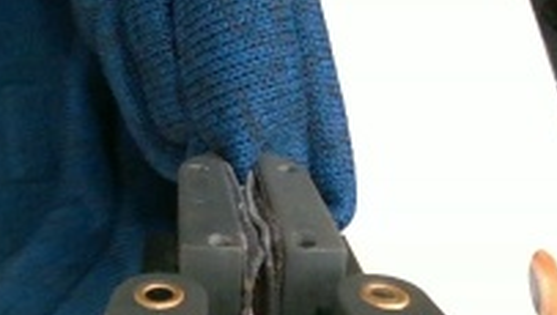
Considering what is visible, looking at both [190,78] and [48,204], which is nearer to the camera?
[190,78]

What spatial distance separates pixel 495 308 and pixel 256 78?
28.3 cm

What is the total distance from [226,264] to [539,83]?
407mm

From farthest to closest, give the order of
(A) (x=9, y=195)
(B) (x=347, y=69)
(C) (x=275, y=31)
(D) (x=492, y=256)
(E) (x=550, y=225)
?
1. (E) (x=550, y=225)
2. (D) (x=492, y=256)
3. (B) (x=347, y=69)
4. (A) (x=9, y=195)
5. (C) (x=275, y=31)

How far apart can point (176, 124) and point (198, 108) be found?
1.1cm

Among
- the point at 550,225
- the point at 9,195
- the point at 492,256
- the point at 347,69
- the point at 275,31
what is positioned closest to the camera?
the point at 275,31

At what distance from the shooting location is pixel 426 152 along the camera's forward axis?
340 mm

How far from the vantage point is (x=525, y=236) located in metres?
0.383

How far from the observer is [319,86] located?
0.142 m

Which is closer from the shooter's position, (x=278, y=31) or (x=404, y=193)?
(x=278, y=31)

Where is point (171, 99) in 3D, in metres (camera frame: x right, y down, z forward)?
(-0.022, -0.012, 0.123)

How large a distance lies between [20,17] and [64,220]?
0.071 metres

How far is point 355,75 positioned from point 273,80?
8.21 inches

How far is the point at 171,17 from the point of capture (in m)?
0.120

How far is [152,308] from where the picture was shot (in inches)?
2.62

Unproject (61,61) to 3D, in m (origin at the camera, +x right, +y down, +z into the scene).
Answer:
(-0.074, -0.033, 0.195)

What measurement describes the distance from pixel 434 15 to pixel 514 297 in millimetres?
171

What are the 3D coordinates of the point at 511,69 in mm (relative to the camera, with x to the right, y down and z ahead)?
(150, -57, 419)

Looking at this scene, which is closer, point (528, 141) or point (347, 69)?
point (347, 69)

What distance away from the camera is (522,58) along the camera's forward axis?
16.94 inches

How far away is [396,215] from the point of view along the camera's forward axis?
313mm

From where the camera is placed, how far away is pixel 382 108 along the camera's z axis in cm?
32.5

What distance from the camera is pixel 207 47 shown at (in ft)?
0.366
